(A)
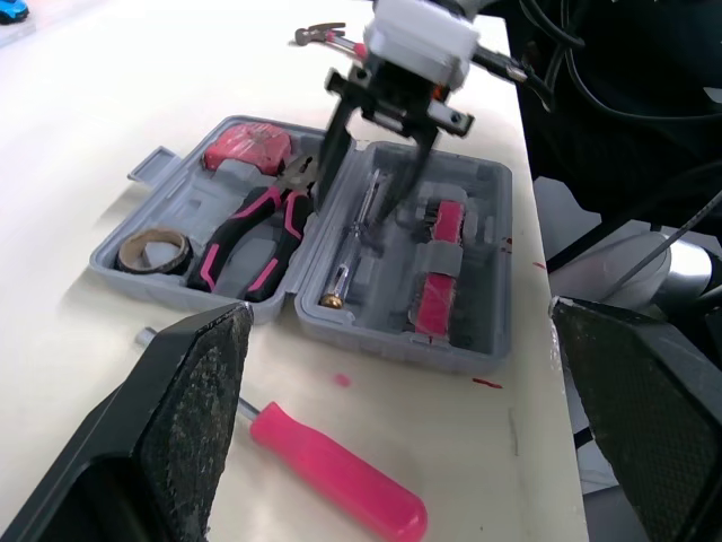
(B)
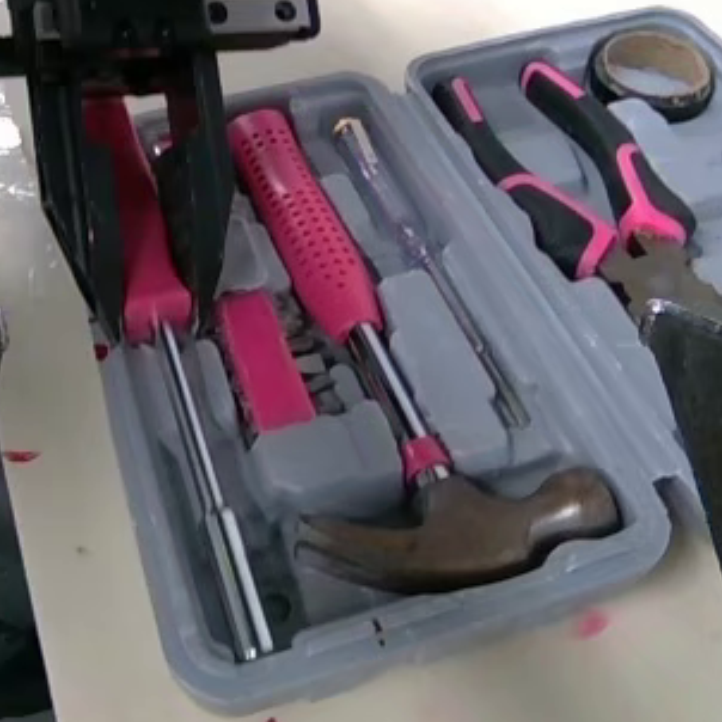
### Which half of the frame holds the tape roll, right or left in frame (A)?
Left

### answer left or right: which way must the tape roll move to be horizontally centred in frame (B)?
Left

